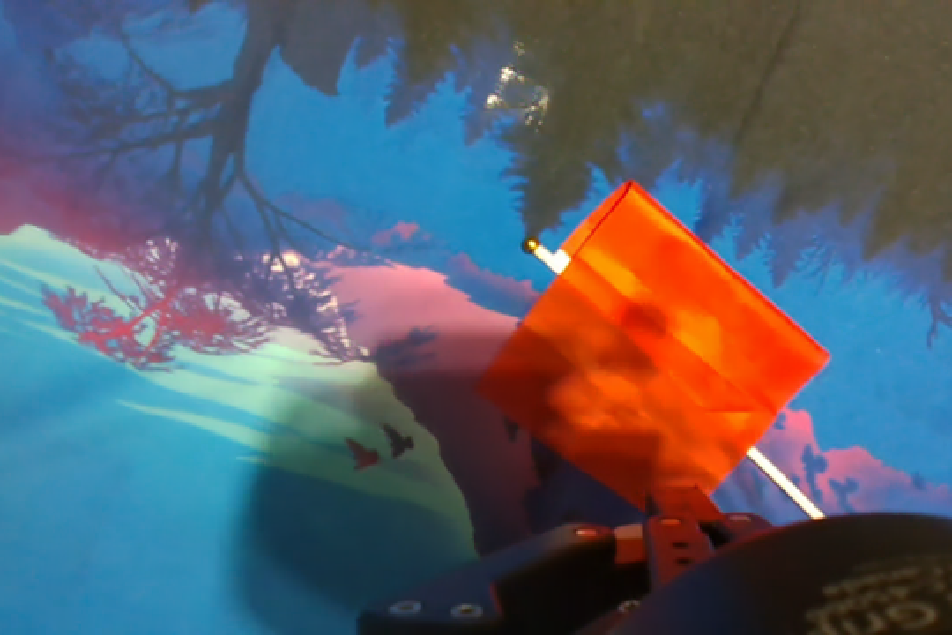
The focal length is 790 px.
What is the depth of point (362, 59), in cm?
39.3
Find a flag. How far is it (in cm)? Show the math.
Location: (651, 367)
Opposite edges: (552, 283), (746, 453)
Size in the image = √((746 − 552)² + (453 − 283)²) = 258 px
Actual size ≈ 14.2 cm
Depth = focal length × actual size ÷ size in the image = 790 × 14.2 ÷ 258 = 43.5 cm
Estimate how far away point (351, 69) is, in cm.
39.3
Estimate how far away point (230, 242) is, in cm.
40.1
